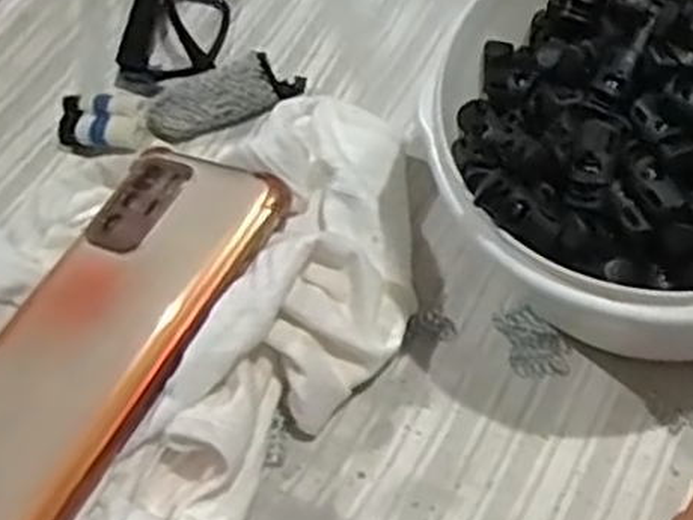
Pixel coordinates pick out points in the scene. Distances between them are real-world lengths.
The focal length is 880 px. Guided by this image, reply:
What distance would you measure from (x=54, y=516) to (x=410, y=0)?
0.826ft

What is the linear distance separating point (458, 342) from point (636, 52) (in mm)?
124

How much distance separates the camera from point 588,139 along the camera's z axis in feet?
0.81

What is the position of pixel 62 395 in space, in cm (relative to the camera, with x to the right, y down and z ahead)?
(-8.7, 4.3, 32.6)

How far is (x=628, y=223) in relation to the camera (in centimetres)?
24.3

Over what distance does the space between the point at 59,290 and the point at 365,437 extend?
123 mm

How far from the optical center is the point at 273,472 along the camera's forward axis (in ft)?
1.06

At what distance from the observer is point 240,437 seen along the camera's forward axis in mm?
308

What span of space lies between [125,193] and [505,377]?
160 mm

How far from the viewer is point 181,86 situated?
0.40m

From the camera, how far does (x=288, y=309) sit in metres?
0.31

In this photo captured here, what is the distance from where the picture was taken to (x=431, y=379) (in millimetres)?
322

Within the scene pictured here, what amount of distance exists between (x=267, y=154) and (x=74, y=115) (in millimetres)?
109

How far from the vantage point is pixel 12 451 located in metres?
0.32

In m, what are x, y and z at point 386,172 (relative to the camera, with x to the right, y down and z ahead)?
(0.018, -0.035, 0.352)

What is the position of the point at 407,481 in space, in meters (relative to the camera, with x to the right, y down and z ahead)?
(0.023, 0.075, 0.309)

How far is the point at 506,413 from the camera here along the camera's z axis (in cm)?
30.8
